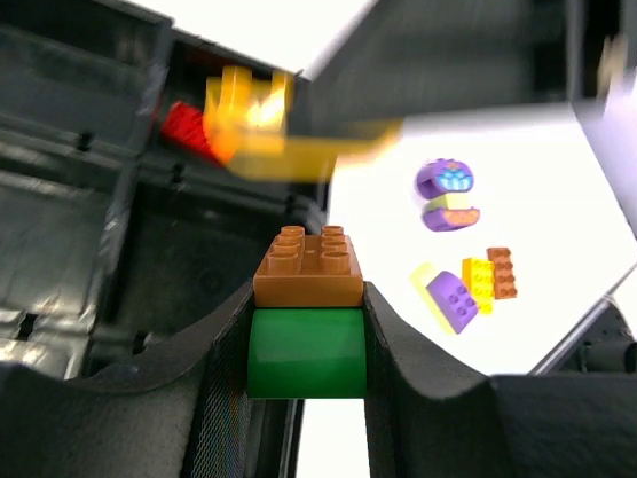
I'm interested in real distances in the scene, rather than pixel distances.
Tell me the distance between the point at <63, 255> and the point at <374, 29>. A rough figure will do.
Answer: 322 mm
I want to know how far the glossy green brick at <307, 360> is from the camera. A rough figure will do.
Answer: 115 mm
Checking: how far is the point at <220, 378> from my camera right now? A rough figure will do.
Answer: 95 mm
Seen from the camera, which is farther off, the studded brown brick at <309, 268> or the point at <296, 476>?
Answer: the point at <296, 476>
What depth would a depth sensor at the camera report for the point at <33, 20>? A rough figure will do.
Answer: 353 mm
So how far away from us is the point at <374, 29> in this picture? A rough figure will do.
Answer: 121 mm
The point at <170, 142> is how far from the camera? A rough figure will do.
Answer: 397 mm
